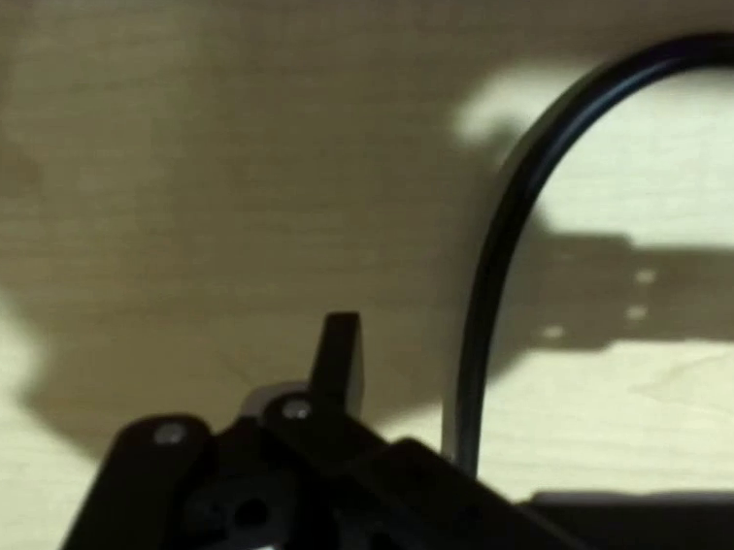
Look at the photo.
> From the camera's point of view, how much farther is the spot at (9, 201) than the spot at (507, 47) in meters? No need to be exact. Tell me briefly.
By about 0.03 m.
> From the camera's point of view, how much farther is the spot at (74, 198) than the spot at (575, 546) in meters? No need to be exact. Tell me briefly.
By about 0.11 m.
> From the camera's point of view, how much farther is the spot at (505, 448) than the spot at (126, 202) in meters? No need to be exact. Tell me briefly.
By about 0.03 m.
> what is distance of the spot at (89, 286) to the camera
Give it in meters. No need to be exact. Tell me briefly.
0.20 m, roughly.
